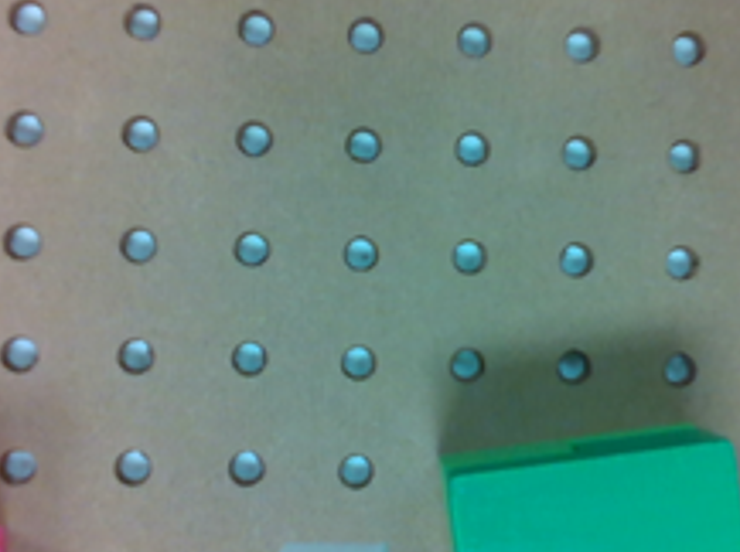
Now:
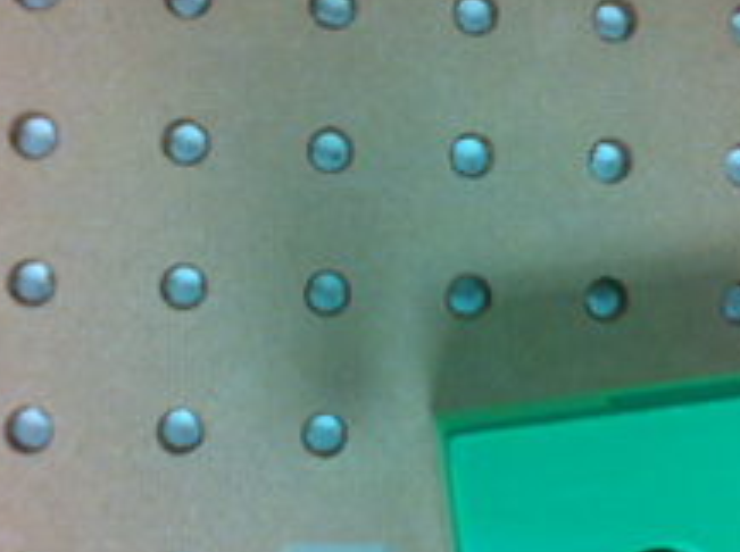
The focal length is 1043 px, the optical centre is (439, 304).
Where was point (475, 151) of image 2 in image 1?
[472, 253]
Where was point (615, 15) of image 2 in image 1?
[580, 148]
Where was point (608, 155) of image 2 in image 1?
[575, 254]
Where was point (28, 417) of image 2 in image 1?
[132, 457]
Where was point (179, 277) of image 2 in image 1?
[245, 351]
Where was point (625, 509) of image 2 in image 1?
[581, 531]
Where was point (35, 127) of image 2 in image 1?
[139, 239]
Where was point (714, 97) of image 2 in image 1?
[657, 210]
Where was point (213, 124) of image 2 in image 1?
[272, 235]
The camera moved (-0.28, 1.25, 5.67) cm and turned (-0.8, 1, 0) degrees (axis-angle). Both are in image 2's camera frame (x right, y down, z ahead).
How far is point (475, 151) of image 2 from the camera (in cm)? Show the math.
Match in image 1: (472, 253)
Lens distortion: small
Corrected for the turn = (472, 253) rotated by (0.8, -1, 0) degrees = (454, 238)
Disparity in y = 238 - 151 = 87 px
Pixels from centre = 238 - 304 = -66 px
Depth = (focal length * move down - pixels from centre * move ahead) / disparity = (1043 * 1.25 - (-66) * 5.67) / 87 = (1303.75 - (-374.22)) / 87 = 1677.97 / 87 = 19.3 cm
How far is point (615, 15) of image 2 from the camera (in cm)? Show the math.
Match in image 1: (580, 148)
Lens distortion: small
Corrected for the turn = (580, 148) rotated by (0.8, -1, 0) degrees = (562, 133)
Disparity in y = 133 - 15 = 118 px
Pixels from centre = 133 - 304 = -171 px
Depth = (focal length * move down - pixels from centre * move ahead) / disparity = (1043 * 1.25 - (-171) * 5.67) / 118 = (1303.75 - (-969.57)) / 118 = 2273.32 / 118 = 19.3 cm
